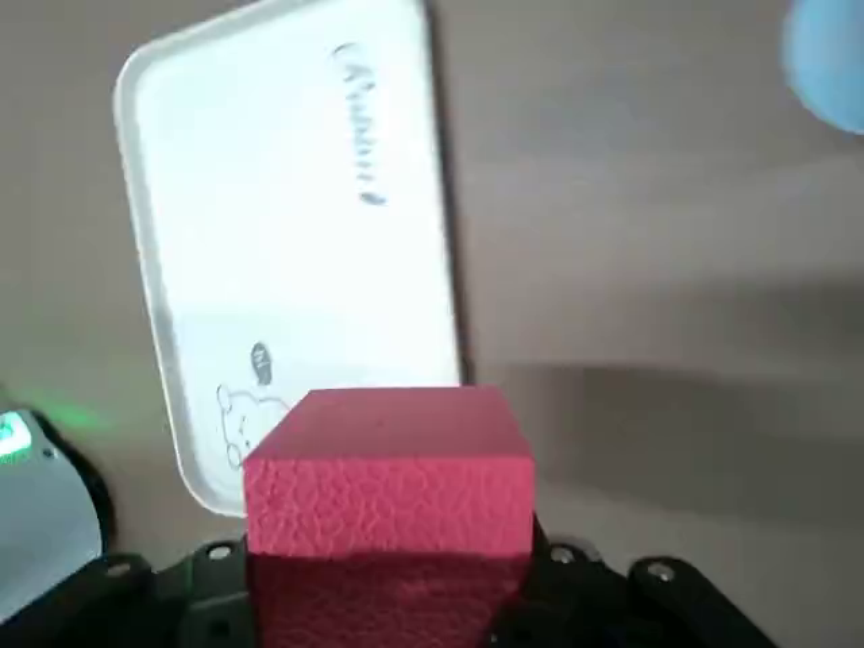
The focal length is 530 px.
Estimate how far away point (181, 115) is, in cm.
32.6
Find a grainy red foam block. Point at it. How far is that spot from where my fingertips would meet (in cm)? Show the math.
Where the fingertips would meet: pixel (406, 501), depth: about 15.6 cm
Grainy red foam block: pixel (392, 496), depth: about 10.8 cm
Forward = object depth - fingertip depth = 10.8 - 15.6 = -4.8 cm
Right of the fingertips: about 0.0 cm
Down from the fingertips: about -1.7 cm
Straight-line distance = sqrt(forward^2 + right^2 + down^2) = sqrt((-4.8)^2 + 0.0^2 + (-1.7)^2) = 5.1 cm
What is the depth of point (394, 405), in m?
0.15
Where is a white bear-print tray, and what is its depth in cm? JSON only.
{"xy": [277, 122], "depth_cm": 29.9}
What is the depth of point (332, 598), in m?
0.11
